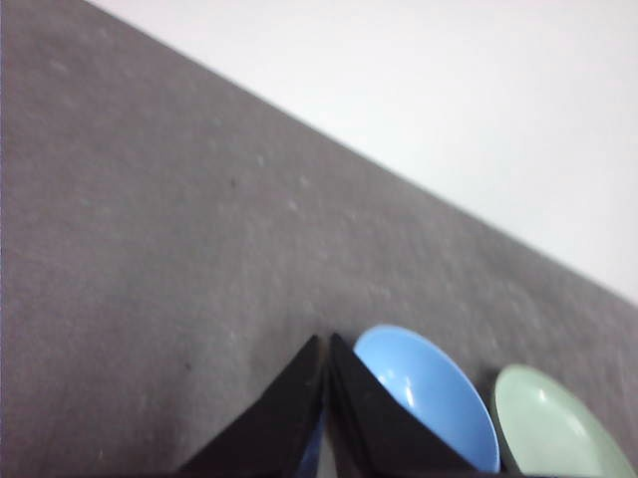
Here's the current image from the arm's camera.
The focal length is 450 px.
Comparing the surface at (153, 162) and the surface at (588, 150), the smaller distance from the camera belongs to the surface at (153, 162).
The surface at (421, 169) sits 819 mm from the camera.
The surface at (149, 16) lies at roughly 635 mm from the camera.
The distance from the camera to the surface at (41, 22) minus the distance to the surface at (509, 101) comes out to -233 mm.
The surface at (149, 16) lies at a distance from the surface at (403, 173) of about 469 mm.
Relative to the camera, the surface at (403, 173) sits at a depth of 819 mm.
